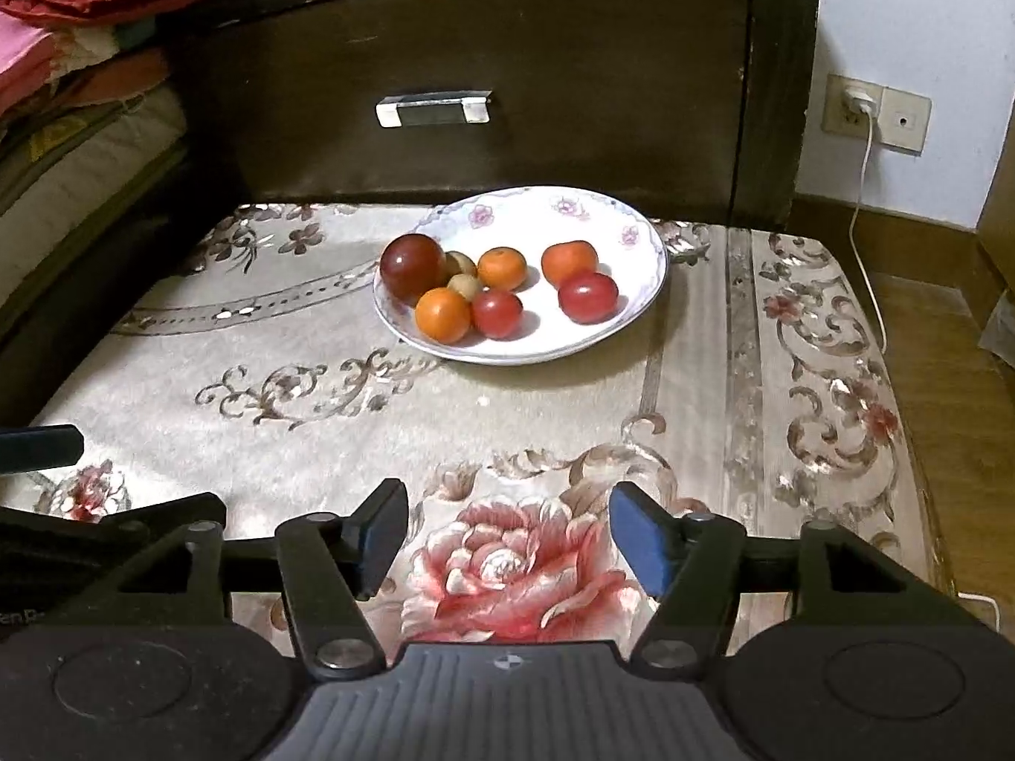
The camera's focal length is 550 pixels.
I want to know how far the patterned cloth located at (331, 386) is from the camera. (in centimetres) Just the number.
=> 31.7
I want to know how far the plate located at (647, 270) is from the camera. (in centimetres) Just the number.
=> 31.6
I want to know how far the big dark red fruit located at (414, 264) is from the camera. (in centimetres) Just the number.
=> 31.5
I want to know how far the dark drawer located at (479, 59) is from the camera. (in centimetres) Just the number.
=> 35.1
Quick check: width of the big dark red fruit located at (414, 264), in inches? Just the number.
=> 1.6
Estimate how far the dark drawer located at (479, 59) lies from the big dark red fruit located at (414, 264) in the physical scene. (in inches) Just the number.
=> 6.5
